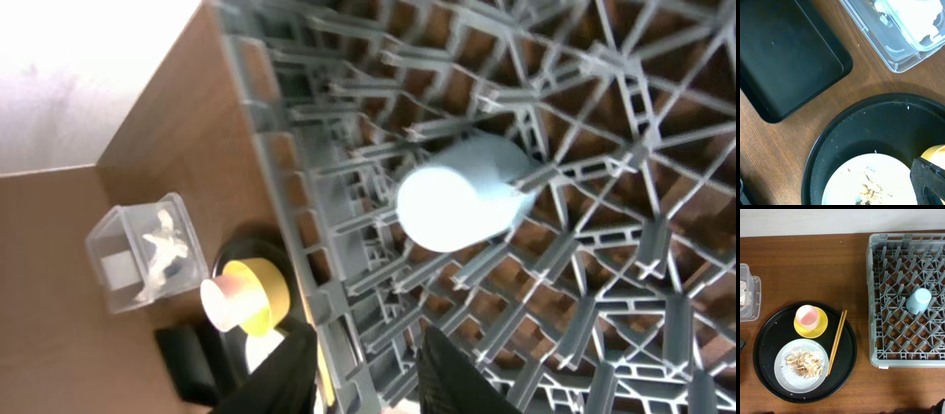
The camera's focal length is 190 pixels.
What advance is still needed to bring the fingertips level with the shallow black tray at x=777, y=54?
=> 29.1 cm
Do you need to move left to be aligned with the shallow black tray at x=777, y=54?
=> Yes
